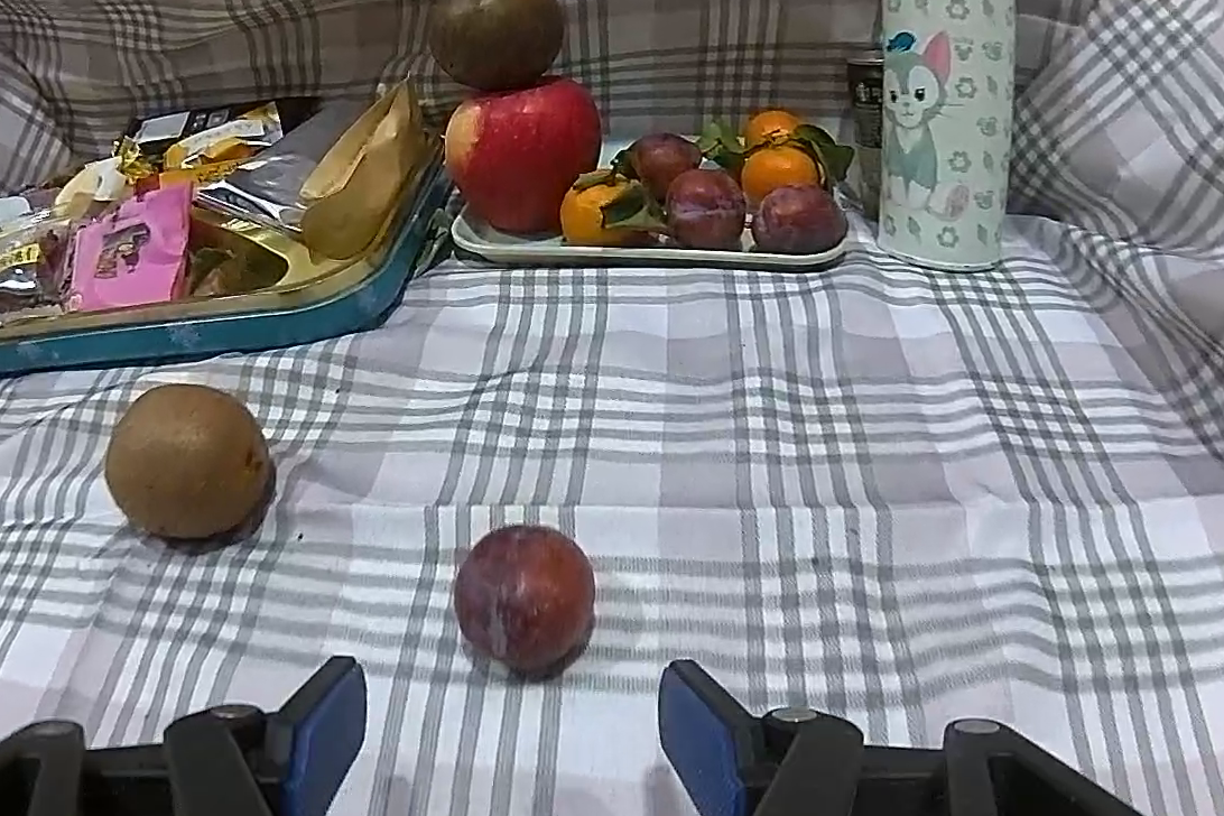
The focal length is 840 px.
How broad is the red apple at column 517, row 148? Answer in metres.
0.072 metres
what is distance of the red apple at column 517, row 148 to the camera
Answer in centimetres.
36.2 centimetres
